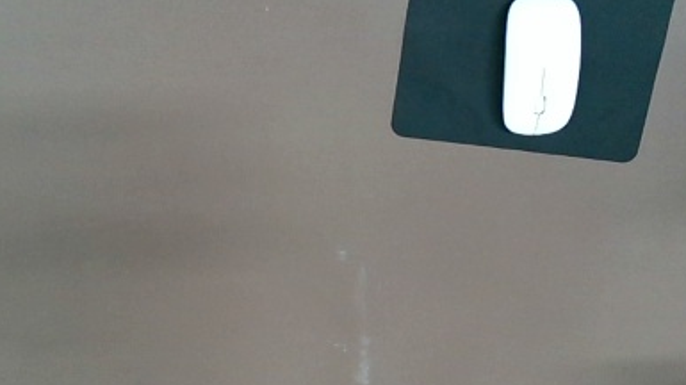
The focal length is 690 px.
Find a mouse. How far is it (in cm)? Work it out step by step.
Location: (544, 20)
Edge pixels: (505, 63), (579, 63)
Size in pixels = 579 - 505 = 74 px
Actual size ~ 5.8 cm
Distance = focal length * actual size / size in pixels = 690 * 5.8 / 74 = 54.1 cm
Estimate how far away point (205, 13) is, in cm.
54.7
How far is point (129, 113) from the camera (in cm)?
57.0
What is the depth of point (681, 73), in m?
0.557
